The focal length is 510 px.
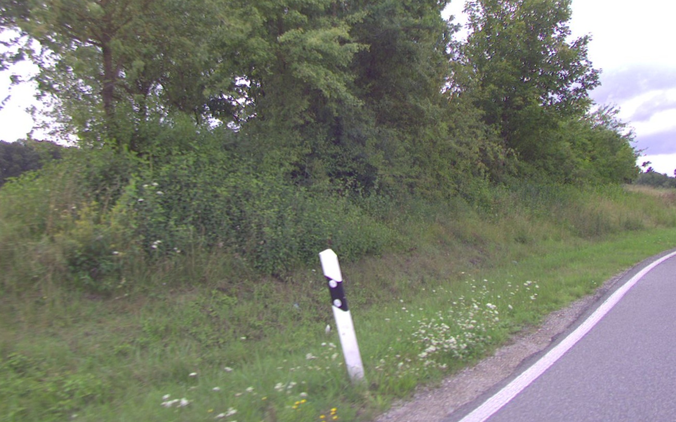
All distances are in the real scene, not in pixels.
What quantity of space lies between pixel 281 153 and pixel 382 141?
3.97 meters

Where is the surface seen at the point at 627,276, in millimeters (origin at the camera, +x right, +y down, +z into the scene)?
(5308, 1150, 9758)

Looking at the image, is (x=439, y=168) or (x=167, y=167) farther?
(x=439, y=168)

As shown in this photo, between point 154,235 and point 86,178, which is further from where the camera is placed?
point 86,178

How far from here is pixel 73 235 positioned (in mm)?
5765

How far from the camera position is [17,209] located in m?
6.59

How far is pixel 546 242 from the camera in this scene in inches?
653

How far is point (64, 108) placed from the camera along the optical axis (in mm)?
10354

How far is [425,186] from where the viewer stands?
48.9ft

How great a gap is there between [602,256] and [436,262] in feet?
14.2

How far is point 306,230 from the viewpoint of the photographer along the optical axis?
338 inches

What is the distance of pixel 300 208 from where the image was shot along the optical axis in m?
9.57

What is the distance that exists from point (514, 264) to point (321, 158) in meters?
5.34

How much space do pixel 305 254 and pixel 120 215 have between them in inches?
119

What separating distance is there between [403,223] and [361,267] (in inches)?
125

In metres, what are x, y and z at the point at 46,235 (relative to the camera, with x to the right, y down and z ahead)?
(-3.48, 0.29, 5.99)

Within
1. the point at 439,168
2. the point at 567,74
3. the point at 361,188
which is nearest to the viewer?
the point at 361,188

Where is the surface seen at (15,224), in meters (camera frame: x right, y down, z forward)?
(-3.87, 0.16, 5.99)

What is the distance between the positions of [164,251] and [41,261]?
148 cm

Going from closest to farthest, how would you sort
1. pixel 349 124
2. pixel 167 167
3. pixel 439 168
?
pixel 167 167 < pixel 349 124 < pixel 439 168

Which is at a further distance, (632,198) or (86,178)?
(632,198)

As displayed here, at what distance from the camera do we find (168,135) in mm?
9171

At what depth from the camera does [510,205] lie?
18.2m
